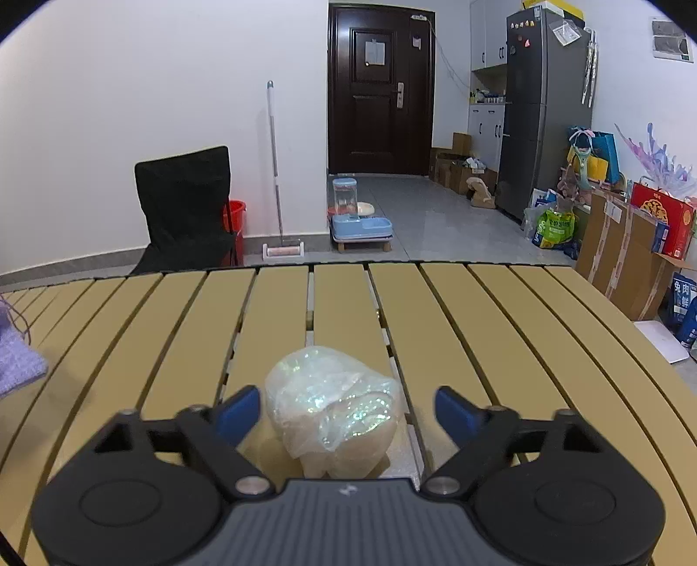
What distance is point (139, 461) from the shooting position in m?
0.06

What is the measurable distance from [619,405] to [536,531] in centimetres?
22.4

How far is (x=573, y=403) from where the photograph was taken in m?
0.18

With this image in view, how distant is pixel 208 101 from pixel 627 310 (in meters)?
2.20

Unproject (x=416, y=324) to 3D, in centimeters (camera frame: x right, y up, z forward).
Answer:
(5.4, -0.7, 26.2)

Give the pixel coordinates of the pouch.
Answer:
(17,361)

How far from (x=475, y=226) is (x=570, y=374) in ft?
7.10

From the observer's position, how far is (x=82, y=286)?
1.047 feet

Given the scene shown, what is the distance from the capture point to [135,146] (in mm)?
1179

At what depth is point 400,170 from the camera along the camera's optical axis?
3.54 metres

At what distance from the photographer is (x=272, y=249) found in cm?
152.6

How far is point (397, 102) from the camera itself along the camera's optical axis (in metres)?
3.08

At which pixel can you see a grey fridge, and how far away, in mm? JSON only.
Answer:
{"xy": [544, 109], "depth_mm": 1615}

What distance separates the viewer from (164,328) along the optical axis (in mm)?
252

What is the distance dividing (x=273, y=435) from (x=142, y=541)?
136 millimetres

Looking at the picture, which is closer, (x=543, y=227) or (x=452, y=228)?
(x=543, y=227)

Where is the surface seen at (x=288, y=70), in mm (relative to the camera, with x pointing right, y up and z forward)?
(-271, 1073, 1101)

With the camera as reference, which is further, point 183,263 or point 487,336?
point 183,263

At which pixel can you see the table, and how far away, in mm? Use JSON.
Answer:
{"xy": [479, 330], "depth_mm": 255}

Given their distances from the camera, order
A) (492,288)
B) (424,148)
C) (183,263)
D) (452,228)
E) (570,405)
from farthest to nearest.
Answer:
(424,148) → (452,228) → (183,263) → (492,288) → (570,405)
